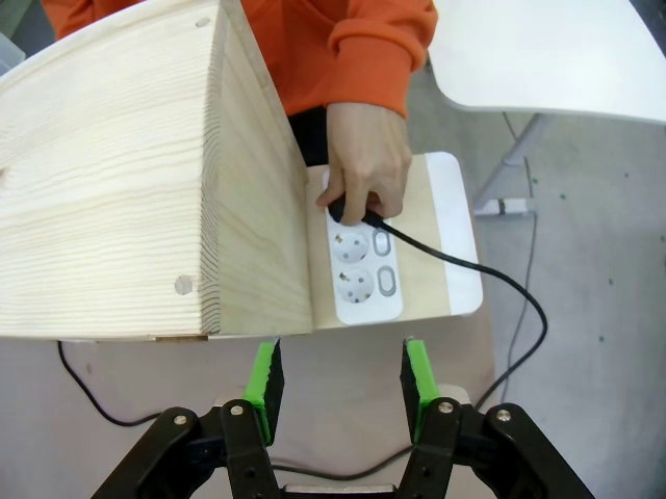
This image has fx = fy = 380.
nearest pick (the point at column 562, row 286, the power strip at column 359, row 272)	The power strip at column 359, row 272
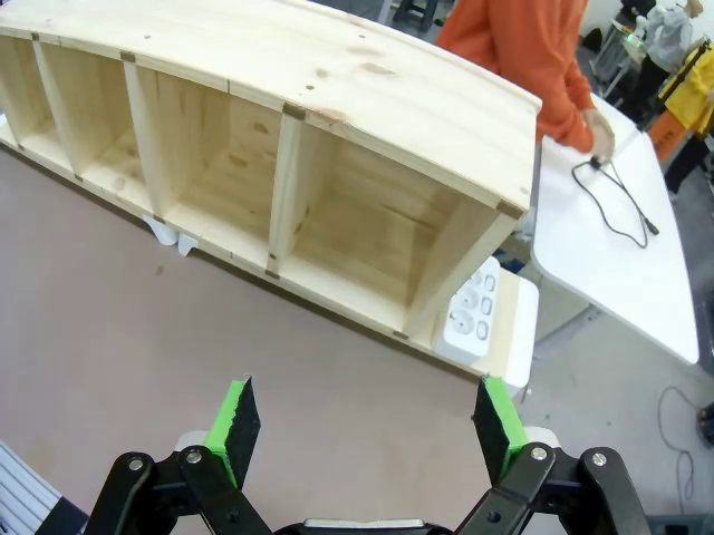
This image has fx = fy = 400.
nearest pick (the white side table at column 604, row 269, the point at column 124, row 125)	The point at column 124, row 125
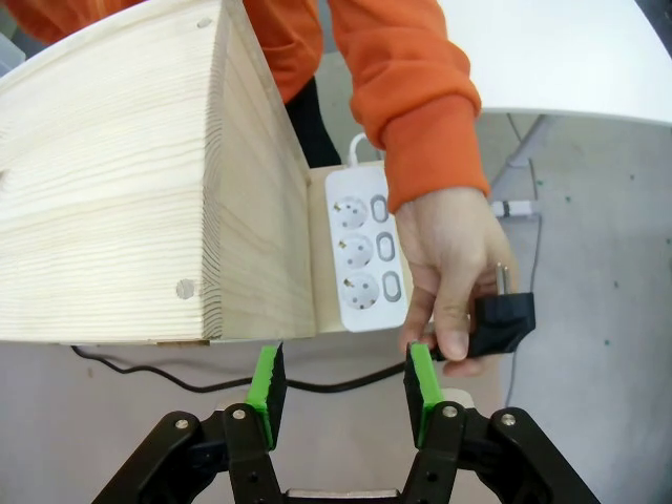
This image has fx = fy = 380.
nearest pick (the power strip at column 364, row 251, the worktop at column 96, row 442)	The power strip
